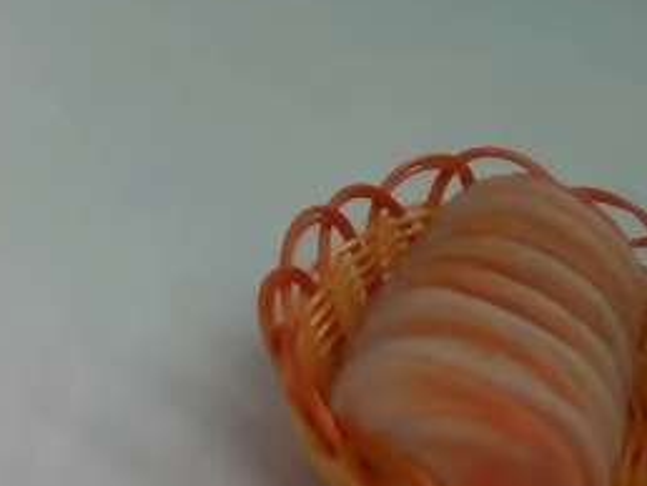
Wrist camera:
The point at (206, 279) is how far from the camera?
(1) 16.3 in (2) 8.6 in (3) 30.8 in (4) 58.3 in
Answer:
(1)
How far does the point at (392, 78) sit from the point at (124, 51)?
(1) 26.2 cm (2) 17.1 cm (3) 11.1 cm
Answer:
(3)
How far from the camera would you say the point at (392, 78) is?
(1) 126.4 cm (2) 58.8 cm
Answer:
(2)
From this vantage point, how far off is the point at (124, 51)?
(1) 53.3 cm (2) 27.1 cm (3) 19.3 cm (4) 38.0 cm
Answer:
(1)
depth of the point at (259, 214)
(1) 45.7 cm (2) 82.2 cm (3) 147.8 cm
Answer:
(1)
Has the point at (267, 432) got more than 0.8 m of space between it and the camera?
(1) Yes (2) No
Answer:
(2)
